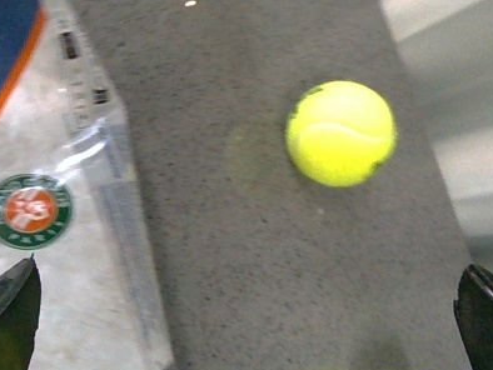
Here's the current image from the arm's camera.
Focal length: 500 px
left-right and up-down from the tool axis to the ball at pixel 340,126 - Right 7.7 cm, down 6.2 cm.
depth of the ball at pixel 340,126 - 30.4 cm.
